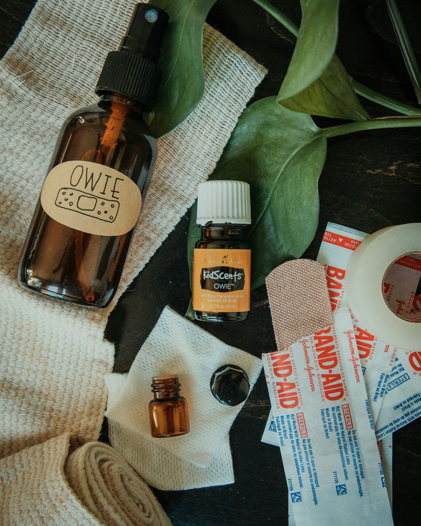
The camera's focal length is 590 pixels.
**how far away is the white ribbed cap located at column 223, row 202 from the camera in this shot**
Maybe 9 inches.

**Now determine: the small empty amber bottle located at column 168, row 408 or the amber glass spray bottle located at column 98, row 176, which is farther from the camera?**
the small empty amber bottle

**Need the amber glass spray bottle located at column 98, row 176's length.**
I'd put the amber glass spray bottle located at column 98, row 176 at 4 inches.

**Tell me if the amber glass spray bottle located at column 98, row 176 is wider than 0.63 inches. Write 1 for yes and 0 for no.**
1

**width check, the small empty amber bottle located at column 168, row 408 vs 1.2 inches: is it wider
Write 1 for yes and 0 for no.**
0

